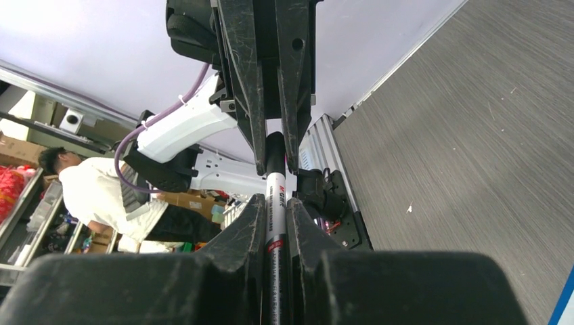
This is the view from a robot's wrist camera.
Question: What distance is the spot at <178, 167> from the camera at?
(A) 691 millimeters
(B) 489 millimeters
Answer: (B)

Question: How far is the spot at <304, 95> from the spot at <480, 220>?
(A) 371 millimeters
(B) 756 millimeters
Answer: (A)

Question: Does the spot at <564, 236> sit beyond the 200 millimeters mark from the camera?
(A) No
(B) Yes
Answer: (B)

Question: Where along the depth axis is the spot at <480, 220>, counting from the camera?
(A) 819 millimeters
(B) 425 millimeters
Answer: (B)

